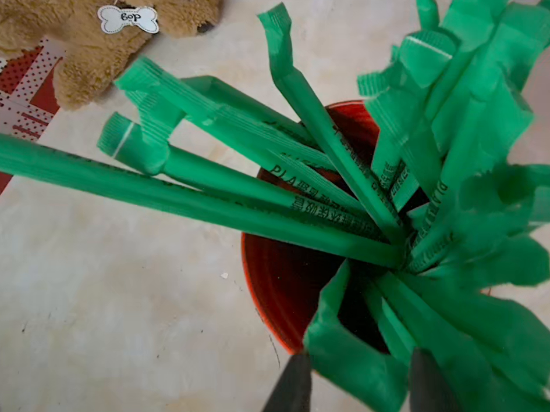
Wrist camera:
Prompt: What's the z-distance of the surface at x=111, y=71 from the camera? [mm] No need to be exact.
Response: 462 millimetres.

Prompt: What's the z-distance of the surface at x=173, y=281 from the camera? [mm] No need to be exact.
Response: 387 millimetres.

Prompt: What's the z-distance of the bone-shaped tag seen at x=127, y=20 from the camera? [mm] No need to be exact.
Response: 418 millimetres.

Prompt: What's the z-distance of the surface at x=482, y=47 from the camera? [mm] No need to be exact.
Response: 90 millimetres.

